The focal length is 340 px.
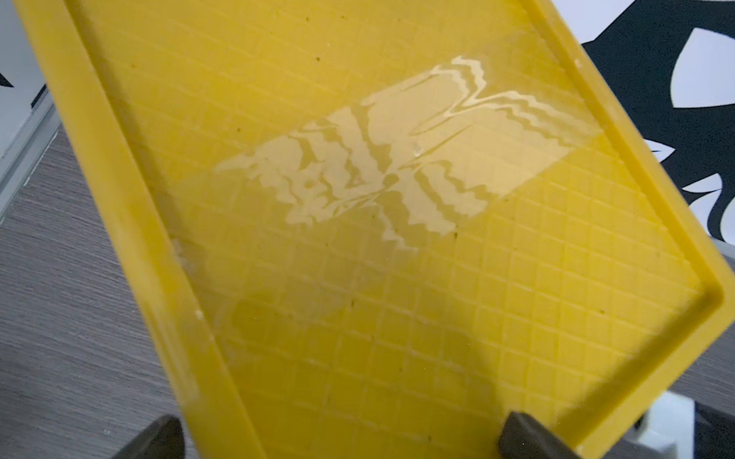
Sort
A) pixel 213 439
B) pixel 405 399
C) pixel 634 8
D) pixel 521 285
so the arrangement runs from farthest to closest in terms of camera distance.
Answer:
pixel 634 8, pixel 521 285, pixel 405 399, pixel 213 439

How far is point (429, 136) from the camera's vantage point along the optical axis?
0.121 m

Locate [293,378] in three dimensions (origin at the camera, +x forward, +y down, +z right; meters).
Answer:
(0.083, 0.036, -0.019)

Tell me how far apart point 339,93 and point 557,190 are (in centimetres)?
8.5

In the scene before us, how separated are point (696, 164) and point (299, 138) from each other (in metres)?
0.511

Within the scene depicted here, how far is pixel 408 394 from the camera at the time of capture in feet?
0.301

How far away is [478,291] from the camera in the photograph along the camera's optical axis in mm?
109

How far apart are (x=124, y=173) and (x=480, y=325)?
10.6cm

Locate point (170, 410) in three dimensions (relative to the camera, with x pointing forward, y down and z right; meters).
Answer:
(0.249, 0.136, -0.158)

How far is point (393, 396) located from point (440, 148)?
0.077m

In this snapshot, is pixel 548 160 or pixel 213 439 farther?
pixel 548 160

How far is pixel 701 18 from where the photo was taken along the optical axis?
305 millimetres

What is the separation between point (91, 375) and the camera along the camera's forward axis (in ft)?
0.785

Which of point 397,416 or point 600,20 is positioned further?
point 600,20

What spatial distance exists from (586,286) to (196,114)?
0.444 ft

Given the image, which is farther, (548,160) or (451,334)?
(548,160)

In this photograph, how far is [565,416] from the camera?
4.09 inches

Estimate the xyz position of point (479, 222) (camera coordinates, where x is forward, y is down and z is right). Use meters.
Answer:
(0.117, -0.002, 0.036)

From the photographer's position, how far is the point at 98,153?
0.079m

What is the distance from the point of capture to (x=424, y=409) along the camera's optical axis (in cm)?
9.2

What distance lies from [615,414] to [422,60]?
0.125 m

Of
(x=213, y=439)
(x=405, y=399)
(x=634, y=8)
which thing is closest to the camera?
(x=213, y=439)

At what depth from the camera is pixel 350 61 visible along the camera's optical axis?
12.0 centimetres
